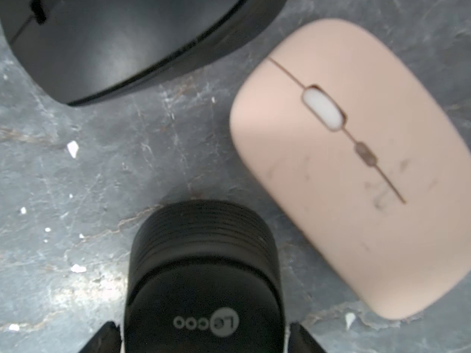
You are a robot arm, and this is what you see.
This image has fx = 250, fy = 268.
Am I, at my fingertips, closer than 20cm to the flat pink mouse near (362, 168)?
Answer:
yes
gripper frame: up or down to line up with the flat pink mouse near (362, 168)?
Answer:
up
